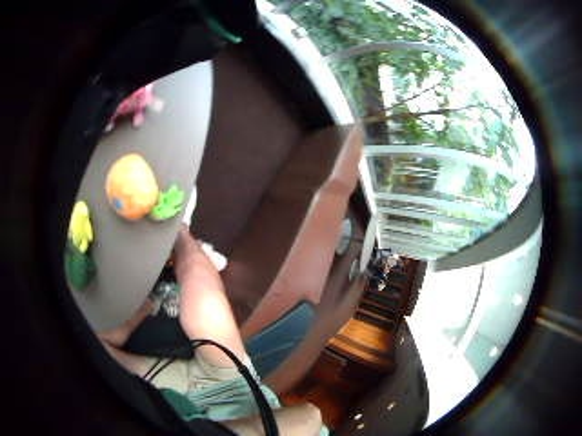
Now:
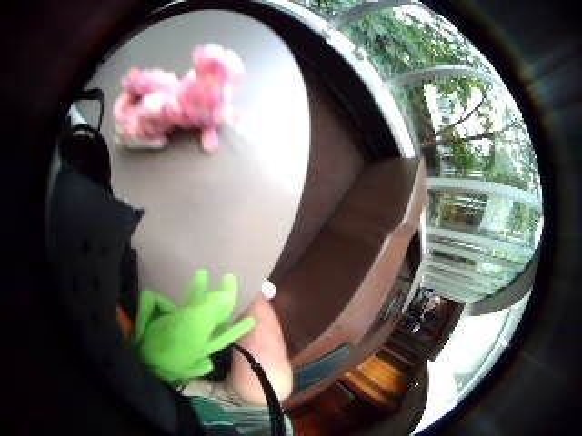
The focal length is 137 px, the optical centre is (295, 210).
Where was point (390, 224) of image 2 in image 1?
[318, 180]
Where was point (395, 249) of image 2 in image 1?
[331, 206]
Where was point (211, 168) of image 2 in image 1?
[139, 136]
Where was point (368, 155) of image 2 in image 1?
[304, 126]
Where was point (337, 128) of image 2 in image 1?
[272, 102]
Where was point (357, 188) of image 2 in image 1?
[293, 156]
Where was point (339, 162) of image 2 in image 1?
[274, 134]
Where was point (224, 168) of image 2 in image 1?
[147, 135]
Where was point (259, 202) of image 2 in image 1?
[169, 155]
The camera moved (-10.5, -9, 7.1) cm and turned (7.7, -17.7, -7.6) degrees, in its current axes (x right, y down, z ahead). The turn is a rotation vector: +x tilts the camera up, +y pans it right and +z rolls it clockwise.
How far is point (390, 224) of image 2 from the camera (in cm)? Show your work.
In image 1: (318, 180)
Lens distortion: too large to triangulate
Depth by eye ≈ 57.5 cm
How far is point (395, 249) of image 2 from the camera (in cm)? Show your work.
In image 1: (331, 206)
Lens distortion: too large to triangulate
Depth by eye ≈ 58.9 cm
